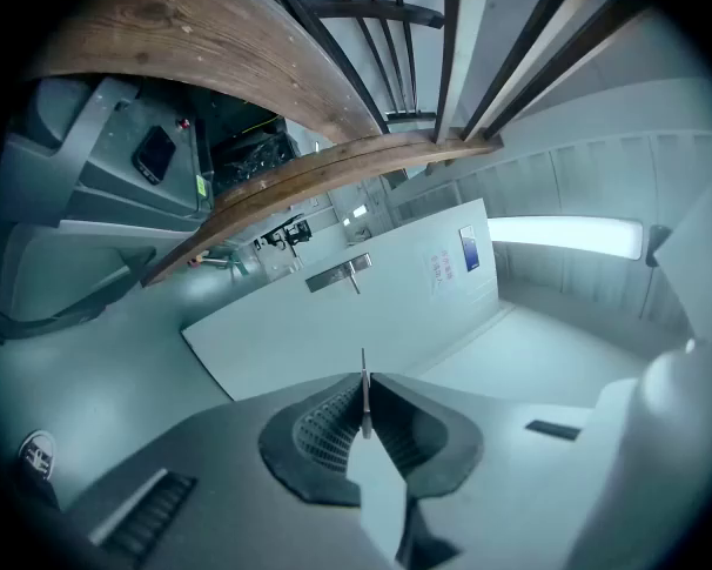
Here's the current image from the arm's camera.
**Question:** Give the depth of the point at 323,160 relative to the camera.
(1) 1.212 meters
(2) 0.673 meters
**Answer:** (2) 0.673 meters

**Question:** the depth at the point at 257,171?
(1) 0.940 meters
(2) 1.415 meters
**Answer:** (1) 0.940 meters

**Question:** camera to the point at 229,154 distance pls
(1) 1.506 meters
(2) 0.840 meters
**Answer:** (2) 0.840 meters

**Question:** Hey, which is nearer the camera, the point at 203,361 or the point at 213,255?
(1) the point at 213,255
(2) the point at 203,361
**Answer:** (2) the point at 203,361

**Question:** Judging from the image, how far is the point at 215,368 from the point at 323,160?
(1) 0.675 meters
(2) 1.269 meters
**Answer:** (2) 1.269 meters

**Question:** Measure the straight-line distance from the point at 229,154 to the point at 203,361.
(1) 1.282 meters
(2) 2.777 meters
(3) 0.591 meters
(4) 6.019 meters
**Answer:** (1) 1.282 meters

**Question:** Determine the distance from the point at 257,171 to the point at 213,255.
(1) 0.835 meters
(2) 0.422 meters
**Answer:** (1) 0.835 meters

